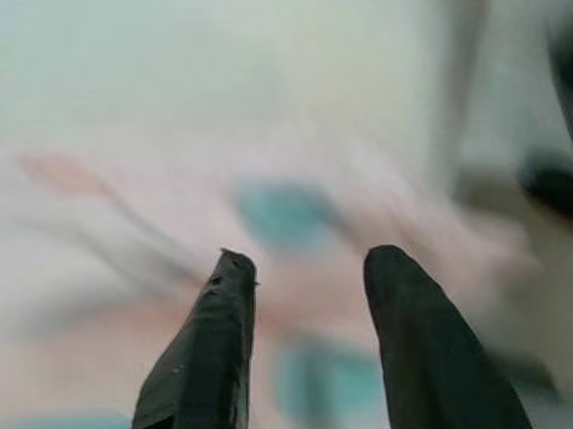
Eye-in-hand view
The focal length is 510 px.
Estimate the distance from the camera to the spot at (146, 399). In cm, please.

Depth: 6.5 cm.

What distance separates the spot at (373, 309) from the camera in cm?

Roughly 9.9 cm from the viewpoint.

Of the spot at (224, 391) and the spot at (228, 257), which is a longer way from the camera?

The spot at (228, 257) sits farther back.

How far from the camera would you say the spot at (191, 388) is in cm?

Around 6.7 cm.

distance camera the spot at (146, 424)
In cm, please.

The depth is 6.3 cm.

